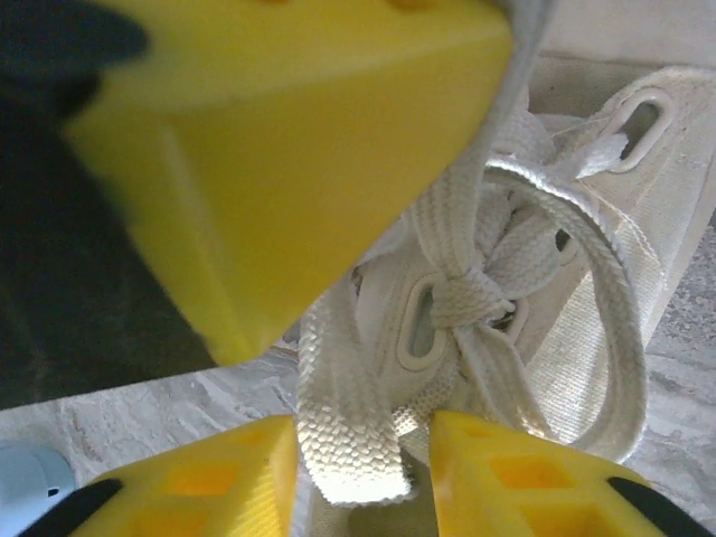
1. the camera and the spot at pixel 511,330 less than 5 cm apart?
no
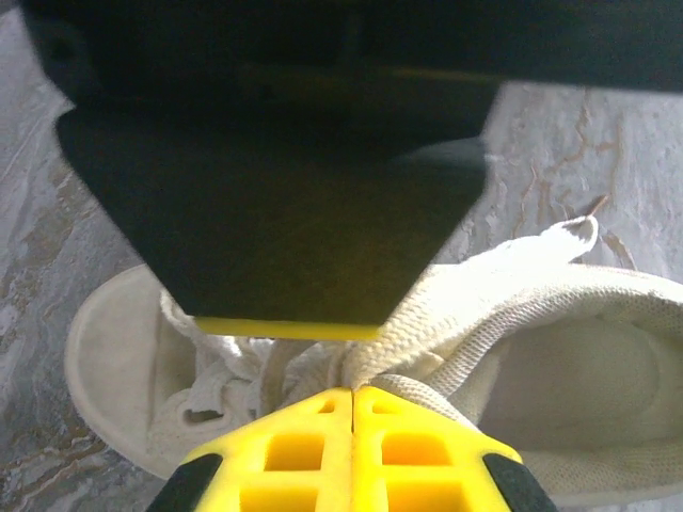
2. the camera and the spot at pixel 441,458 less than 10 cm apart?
yes
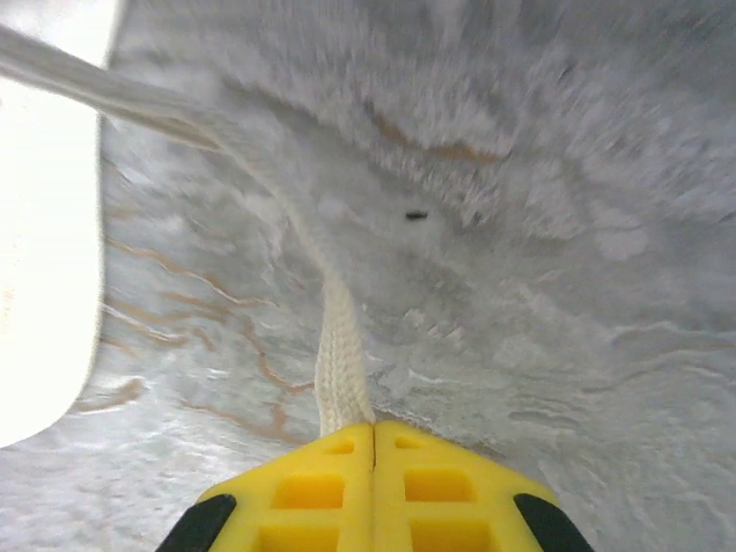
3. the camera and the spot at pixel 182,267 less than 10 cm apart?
no
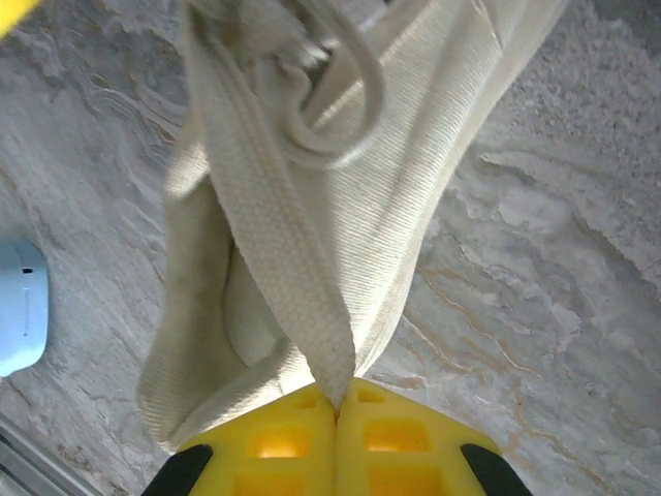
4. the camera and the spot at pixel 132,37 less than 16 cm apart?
no
